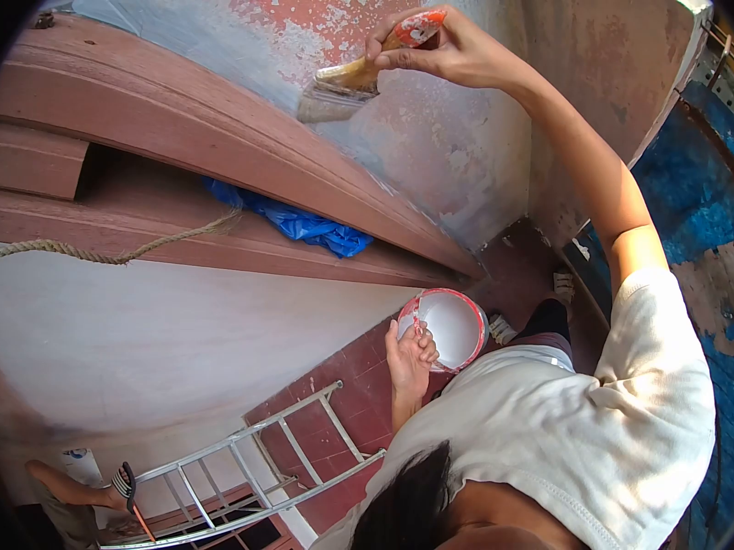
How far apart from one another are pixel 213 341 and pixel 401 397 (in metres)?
0.533

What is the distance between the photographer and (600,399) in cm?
13.6

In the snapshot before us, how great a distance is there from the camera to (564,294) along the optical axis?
3.428 ft

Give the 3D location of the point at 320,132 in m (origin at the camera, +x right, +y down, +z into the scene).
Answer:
(-0.060, -0.178, 0.319)

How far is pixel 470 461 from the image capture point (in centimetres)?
17.5

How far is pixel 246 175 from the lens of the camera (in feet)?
0.607

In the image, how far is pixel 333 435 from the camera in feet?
5.278

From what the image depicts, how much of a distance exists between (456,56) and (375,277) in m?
0.380

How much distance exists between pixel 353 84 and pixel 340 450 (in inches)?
75.22

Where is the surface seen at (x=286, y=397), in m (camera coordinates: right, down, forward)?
(-0.596, 0.897, 1.885)

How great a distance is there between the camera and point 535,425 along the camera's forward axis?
0.169 metres

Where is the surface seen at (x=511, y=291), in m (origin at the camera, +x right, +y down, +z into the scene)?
(0.719, 0.082, 1.273)

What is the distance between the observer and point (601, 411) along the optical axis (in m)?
0.125

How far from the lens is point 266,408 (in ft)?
6.710

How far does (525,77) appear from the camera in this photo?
0.153 metres

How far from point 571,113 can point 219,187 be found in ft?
1.073

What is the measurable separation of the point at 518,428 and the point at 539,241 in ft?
4.046
